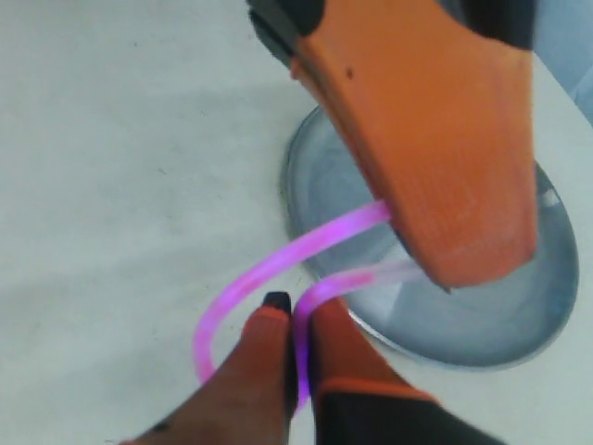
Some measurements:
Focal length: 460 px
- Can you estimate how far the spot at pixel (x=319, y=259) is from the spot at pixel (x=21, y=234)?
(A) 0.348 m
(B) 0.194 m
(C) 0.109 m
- (B) 0.194 m
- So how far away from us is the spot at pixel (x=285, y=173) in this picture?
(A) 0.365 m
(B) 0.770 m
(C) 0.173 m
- (A) 0.365 m
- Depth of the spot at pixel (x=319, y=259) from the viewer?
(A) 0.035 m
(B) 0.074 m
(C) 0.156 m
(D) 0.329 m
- (D) 0.329 m
